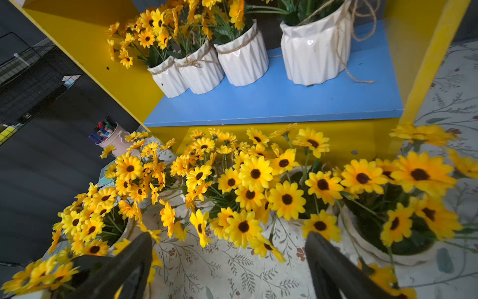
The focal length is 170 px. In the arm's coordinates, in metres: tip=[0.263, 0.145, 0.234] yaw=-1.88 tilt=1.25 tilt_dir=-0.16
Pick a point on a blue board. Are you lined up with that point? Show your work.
Blue board: at (272, 100)
Going straight down, the gripper lands at: (293, 287)
Offset right in the image: about 0.040 m, after correcting for the viewing angle (in raw pixels, the point is left of the landing spot)
Offset up in the image: about 0.217 m
Image right, in the arm's axes = (cos(yaw), sin(yaw)) = (cos(-1.88), sin(-1.88)) = (-0.304, -0.953)
Image up, in the arm's axes = (-sin(yaw), cos(yaw)) = (0.953, -0.304)
Move = offset right * image right + offset up * image up = 0.040 * (-0.304, -0.953) + 0.217 * (0.953, -0.304) = (0.195, -0.104) m
New position = tip + move = (0.263, 0.145) + (0.195, -0.104) = (0.458, 0.041) m
Length of the move = sqrt(0.195^2 + (-0.104)^2) = 0.221 m
Lined up (within 0.02 m)? 0.221 >= 0.02, so no
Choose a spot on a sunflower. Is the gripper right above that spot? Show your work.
Sunflower: at (422, 172)
Going straight down, the gripper lands at: (293, 287)
Offset right in the image: about 0.141 m
Offset up in the image: about 0.055 m
Image right, in the arm's axes = (cos(yaw), sin(yaw)) = (cos(-1.88), sin(-1.88)) = (-0.304, -0.953)
Image up, in the arm's axes = (-sin(yaw), cos(yaw)) = (0.953, -0.304)
Move = offset right * image right + offset up * image up = 0.141 * (-0.304, -0.953) + 0.055 * (0.953, -0.304) = (0.010, -0.151) m
New position = tip + move = (0.263, 0.145) + (0.010, -0.151) = (0.273, -0.006) m
Length of the move = sqrt(0.010^2 + (-0.151)^2) = 0.151 m
Lined up (within 0.02 m)? 0.151 >= 0.02, so no
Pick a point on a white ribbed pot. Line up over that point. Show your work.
White ribbed pot: at (309, 45)
Going straight down, the gripper lands at: (293, 287)
Offset right in the image: about 0.101 m
Offset up in the image: about 0.215 m
Image right, in the arm's axes = (cos(yaw), sin(yaw)) = (cos(-1.88), sin(-1.88)) = (-0.304, -0.953)
Image up, in the arm's axes = (-sin(yaw), cos(yaw)) = (0.953, -0.304)
Move = offset right * image right + offset up * image up = 0.101 * (-0.304, -0.953) + 0.215 * (0.953, -0.304) = (0.174, -0.162) m
New position = tip + move = (0.263, 0.145) + (0.174, -0.162) = (0.437, -0.017) m
Length of the move = sqrt(0.174^2 + (-0.162)^2) = 0.238 m
Already lined up (within 0.02 m)? 0.238 >= 0.02, so no
